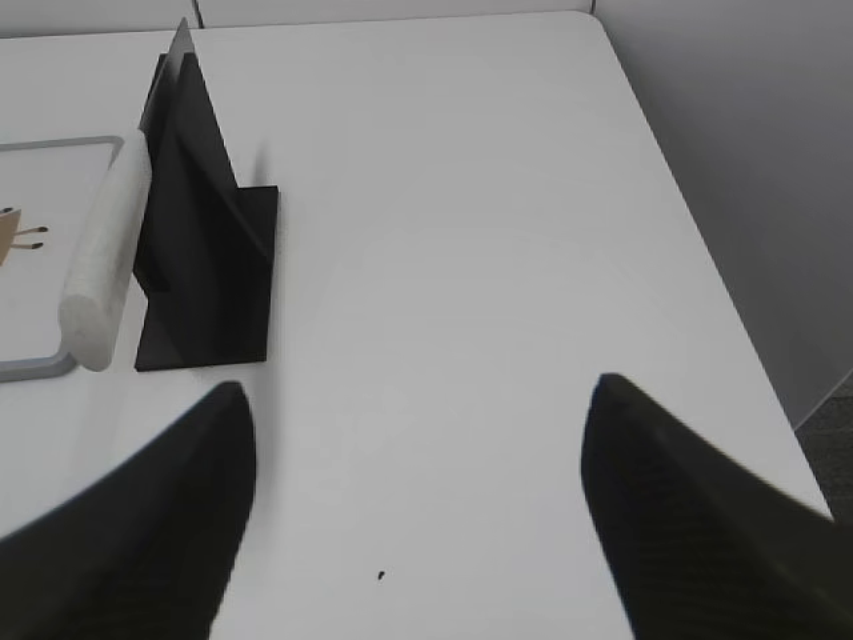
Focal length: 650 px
* **tool tip to the black stand at (205, 254):** 30.2cm.
